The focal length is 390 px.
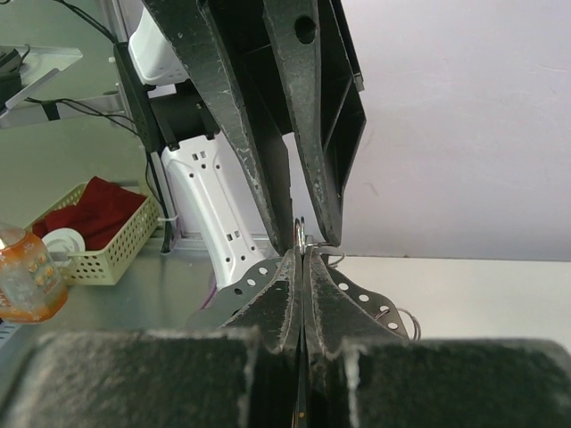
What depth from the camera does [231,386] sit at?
0.031 meters

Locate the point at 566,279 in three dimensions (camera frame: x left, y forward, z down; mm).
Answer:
(-491, 640, 115)

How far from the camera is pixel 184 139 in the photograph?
464mm

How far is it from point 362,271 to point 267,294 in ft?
2.084

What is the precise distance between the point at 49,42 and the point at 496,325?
88.2cm

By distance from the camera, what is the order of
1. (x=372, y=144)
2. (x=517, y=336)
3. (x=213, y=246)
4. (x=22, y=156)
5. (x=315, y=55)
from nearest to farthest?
(x=315, y=55)
(x=213, y=246)
(x=517, y=336)
(x=372, y=144)
(x=22, y=156)

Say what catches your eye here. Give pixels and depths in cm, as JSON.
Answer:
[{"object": "pale woven basket", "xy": [117, 241], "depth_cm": 72.1}, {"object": "orange drink bottle", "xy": [14, 272], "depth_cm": 59.4}]

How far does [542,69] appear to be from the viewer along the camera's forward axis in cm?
57.6

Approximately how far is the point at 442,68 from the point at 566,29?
0.181 m

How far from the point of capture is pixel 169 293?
27.31 inches

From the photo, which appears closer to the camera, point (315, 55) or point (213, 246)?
point (315, 55)

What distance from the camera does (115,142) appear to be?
88.5cm

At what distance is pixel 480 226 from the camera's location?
0.738 m

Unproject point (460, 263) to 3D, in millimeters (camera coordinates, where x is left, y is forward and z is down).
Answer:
(-330, 704, 93)

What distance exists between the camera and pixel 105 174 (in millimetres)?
932

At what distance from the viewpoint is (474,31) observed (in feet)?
1.857

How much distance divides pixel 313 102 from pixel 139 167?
843 mm

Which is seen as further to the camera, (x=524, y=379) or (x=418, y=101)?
(x=418, y=101)
